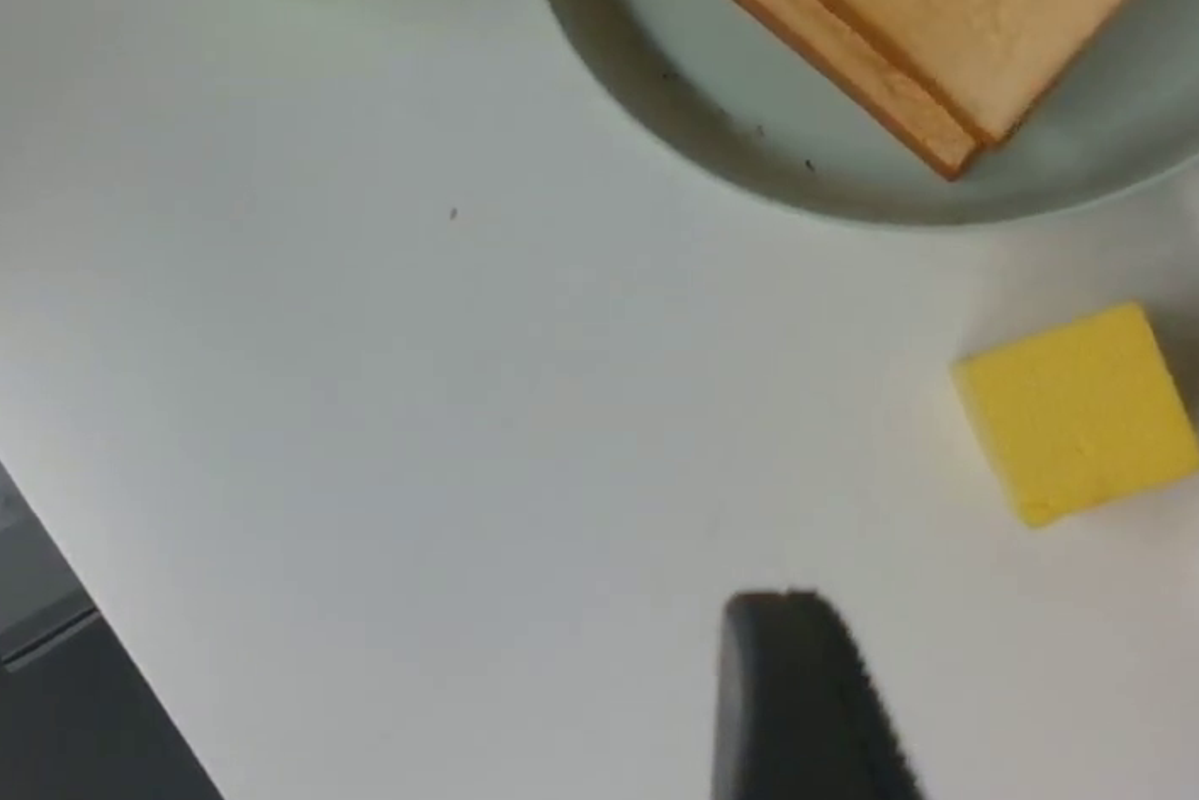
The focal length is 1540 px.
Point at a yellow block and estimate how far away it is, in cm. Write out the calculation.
Position in the image: (1075, 405)
Opposite edges: (1048, 331), (1110, 500)
Apparent size = √((1110 − 1048)² + (500 − 331)²) = 180 px
Actual size ≈ 3.4 cm
Distance = focal length × actual size / apparent size = 1540 × 3.4 / 180 = 29.1 cm
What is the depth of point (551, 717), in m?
0.359
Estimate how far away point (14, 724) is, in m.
0.629
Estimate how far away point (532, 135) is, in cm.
36.8
